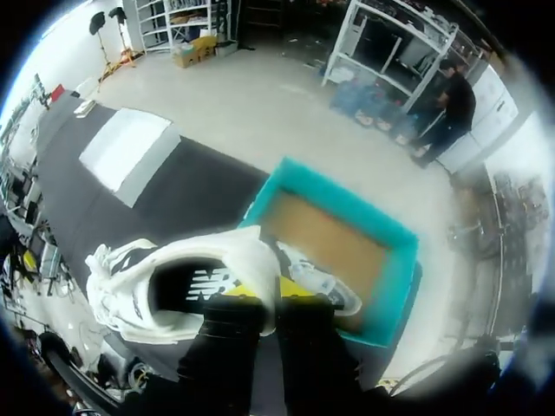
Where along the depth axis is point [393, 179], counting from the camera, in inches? 62.0 in
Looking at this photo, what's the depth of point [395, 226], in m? 0.368 m
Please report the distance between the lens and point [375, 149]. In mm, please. 1695 mm
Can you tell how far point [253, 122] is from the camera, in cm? 167.1 cm
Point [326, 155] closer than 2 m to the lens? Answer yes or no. yes
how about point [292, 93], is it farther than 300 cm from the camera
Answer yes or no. no
